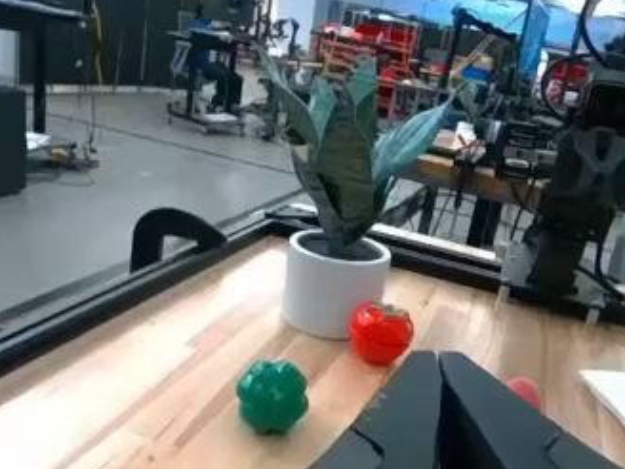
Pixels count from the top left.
[request] Please say whether the small red tomato located at (380, 325) lies to the right of the robot's hand. Answer yes or no.
[reply] No
[request] fingertips to the pot located at (330, 283) under 10in? Answer yes or no.
[reply] No
[request] How far forward until the jaws are level with the small red tomato located at (380, 325)?
[reply] 14.8in
